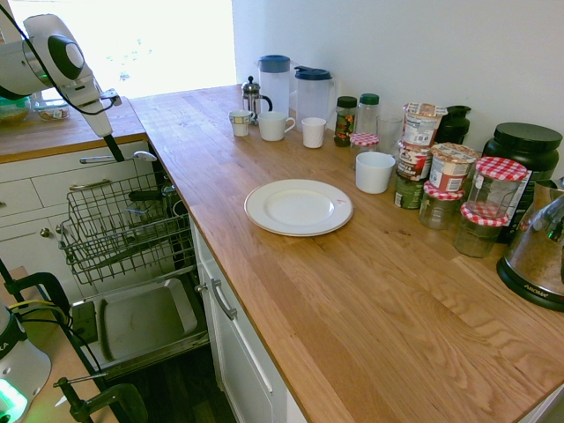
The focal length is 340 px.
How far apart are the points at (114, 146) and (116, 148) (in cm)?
0.8
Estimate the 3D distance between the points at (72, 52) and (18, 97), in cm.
14.9
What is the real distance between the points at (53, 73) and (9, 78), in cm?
8.1
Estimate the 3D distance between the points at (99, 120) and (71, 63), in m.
0.129
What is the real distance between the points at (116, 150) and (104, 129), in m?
0.122
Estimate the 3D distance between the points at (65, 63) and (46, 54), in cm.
3.4
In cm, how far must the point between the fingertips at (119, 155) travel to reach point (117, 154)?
1.4
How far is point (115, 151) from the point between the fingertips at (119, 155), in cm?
2.4
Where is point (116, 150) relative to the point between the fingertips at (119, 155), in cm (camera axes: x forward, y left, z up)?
-2.2, -0.3, 1.1
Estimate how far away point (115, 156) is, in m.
0.929
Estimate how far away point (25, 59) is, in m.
0.667
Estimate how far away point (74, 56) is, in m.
0.719
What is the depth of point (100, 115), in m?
0.791
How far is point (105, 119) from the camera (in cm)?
79.9
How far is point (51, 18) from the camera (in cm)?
72.3
